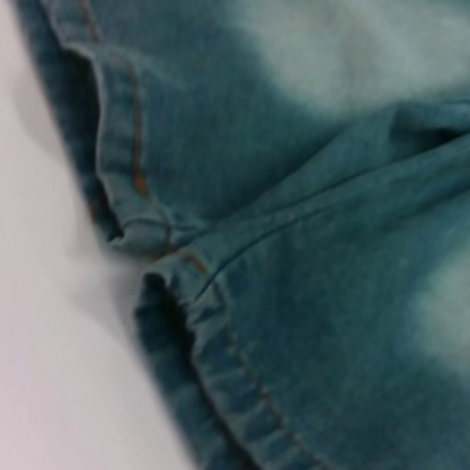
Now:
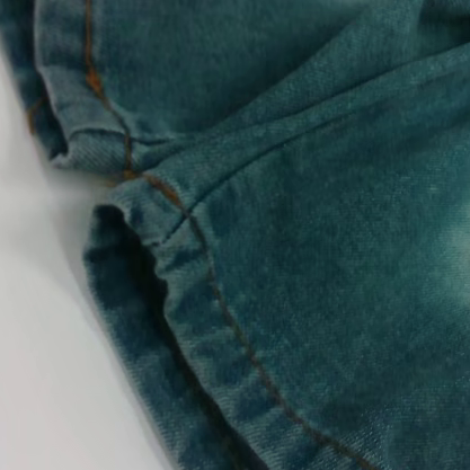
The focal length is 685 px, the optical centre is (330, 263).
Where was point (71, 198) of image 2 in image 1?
[123, 270]
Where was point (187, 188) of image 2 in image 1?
[211, 261]
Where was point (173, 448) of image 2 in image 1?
[199, 462]
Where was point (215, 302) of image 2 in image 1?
[231, 348]
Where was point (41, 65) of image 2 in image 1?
[100, 172]
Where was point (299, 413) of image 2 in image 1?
[296, 436]
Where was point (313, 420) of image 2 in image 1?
[308, 444]
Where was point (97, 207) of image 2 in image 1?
[146, 275]
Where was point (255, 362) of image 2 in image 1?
[262, 395]
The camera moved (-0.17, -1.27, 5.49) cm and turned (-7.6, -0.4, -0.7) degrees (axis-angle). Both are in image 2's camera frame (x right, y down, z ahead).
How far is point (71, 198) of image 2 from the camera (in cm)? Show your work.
In image 1: (123, 270)
Lens distortion: small
Corrected for the turn = (123, 270) rotated by (7.6, 0.4, 0.7) degrees = (127, 176)
Shift in x = 127 − 71 = 56 px
Pixels from centre = 127 − 330 = -203 px
Depth = (focal length × move right − pixels from centre × move ahead) / shift = (685 × (-0.17) − (-203) × 5.49) / 56 = (-116.45 − (-1114.47)) / 56 = 998.02 / 56 = 17.8 cm
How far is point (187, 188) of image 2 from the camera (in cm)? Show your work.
In image 1: (211, 261)
Lens distortion: small
Corrected for the turn = (211, 261) rotated by (7.6, 0.4, 0.7) degrees = (215, 168)
Shift in x = 215 − 187 = 28 px
Pixels from centre = 215 − 330 = -115 px
Depth = (focal length × move right − pixels from centre × move ahead) / shift = (685 × (-0.17) − (-115) × 5.49) / 28 = (-116.45 − (-631.35)) / 28 = 514.9 / 28 = 18.4 cm
